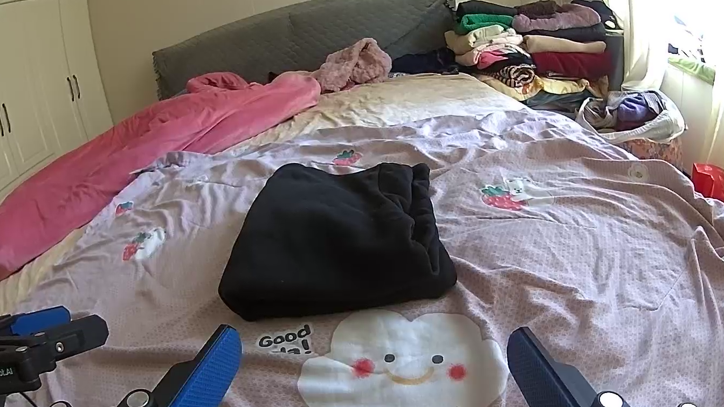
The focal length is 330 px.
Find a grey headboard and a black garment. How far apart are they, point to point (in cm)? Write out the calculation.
Grey headboard: at (296, 30), depth ≈ 181.1 cm
Black garment: at (339, 240), depth ≈ 26.8 cm
Gap in the image plane ≈ 143.8 cm
Depth gap = 181.1 - 26.8 = 154.3 cm
Straight-line distance = √(gap in the image plane² + depth gap²) = √(143.8² + 154.3²) = 210.9 cm
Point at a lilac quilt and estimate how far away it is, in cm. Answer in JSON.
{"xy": [593, 262], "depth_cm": 27.1}
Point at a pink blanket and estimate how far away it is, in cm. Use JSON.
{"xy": [124, 159], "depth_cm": 78.2}
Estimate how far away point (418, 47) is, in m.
1.83
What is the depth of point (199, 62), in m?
1.85
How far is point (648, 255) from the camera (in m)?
0.26
